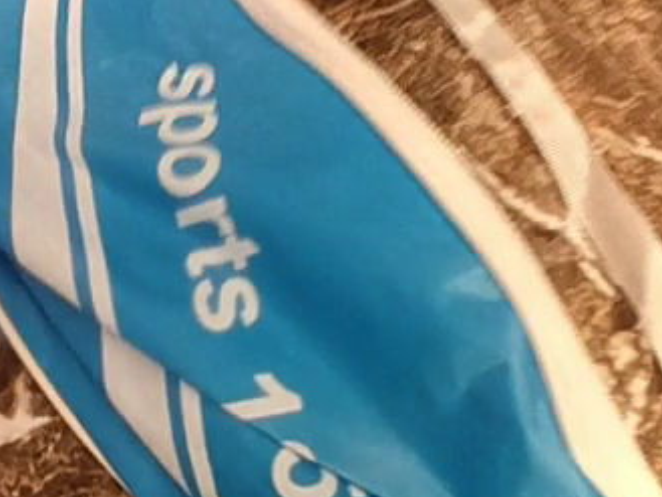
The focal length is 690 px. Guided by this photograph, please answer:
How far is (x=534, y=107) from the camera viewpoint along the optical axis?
231mm

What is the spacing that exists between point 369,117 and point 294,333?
0.167 ft

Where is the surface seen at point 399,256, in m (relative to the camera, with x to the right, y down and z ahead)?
(0.014, 0.002, 0.145)

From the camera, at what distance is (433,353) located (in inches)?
5.56

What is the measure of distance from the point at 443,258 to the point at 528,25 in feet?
0.486

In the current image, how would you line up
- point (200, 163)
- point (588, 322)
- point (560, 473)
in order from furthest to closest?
point (588, 322) > point (200, 163) > point (560, 473)

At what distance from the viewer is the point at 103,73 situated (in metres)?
0.162

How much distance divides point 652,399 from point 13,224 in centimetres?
18.7

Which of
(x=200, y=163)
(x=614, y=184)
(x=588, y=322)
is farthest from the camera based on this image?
(x=614, y=184)

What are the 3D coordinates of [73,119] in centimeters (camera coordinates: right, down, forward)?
(-6.2, -3.2, 15.8)

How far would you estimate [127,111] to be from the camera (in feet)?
0.523

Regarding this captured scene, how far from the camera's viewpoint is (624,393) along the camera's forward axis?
193 mm

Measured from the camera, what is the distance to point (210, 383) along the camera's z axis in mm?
144

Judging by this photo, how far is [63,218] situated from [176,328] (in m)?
0.037

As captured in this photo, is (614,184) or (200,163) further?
(614,184)

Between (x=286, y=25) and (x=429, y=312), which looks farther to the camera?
(x=286, y=25)

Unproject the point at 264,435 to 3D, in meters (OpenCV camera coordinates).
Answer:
(-0.014, 0.040, 0.142)

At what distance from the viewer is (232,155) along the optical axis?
0.155 metres

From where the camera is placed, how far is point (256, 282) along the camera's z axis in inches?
5.87

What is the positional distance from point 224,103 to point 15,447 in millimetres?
95

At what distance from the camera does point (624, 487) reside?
13.4 centimetres
